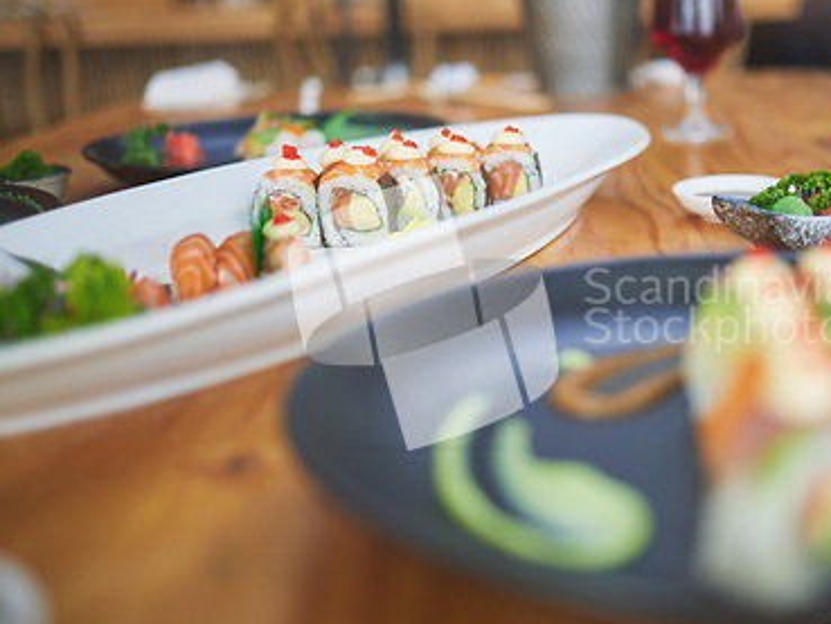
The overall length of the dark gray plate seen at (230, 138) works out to 0.268 m.
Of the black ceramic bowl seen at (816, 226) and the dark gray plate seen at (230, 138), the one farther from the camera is the dark gray plate.
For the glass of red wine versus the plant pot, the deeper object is the plant pot.
